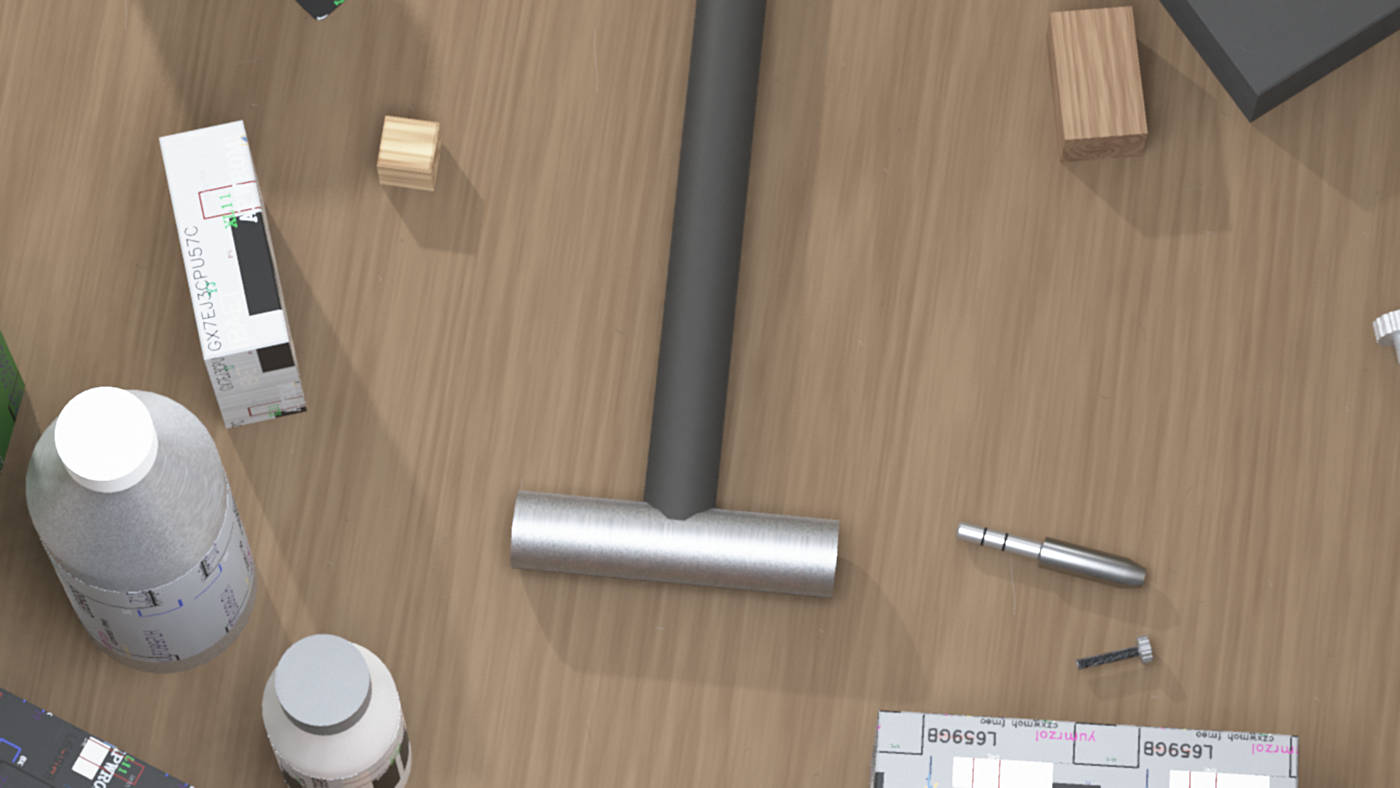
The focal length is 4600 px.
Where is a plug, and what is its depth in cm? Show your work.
Pixel: (1061, 556)
Edge pixels: (957, 529), (1143, 578)
Apparent size = sqrt((1143 - 957)^2 + (578 - 529)^2) = 192 px
Physical size ≈ 6.5 cm
Distance = focal length * physical size / apparent size = 4600 * 6.5 / 192 = 155.7 cm
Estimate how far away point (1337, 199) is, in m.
1.622
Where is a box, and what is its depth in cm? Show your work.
Pixel: (232, 274)
Edge pixels: (202, 129), (263, 420)
Apparent size = sqrt((263 - 202)^2 + (420 - 129)^2) = 297 px
Physical size ≈ 10.7 cm
Distance = focal length * physical size / apparent size = 4600 * 10.7 / 297 = 165.7 cm
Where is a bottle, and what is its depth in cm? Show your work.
Pixel: (336, 717)
Edge pixels: (262, 710), (401, 710)
Apparent size = 401 - 262 = 139 px
Physical size ≈ 4.5 cm
Distance = focal length * physical size / apparent size = 4600 * 4.5 / 139 = 148.9 cm
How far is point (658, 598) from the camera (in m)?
1.576
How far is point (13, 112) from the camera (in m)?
1.632
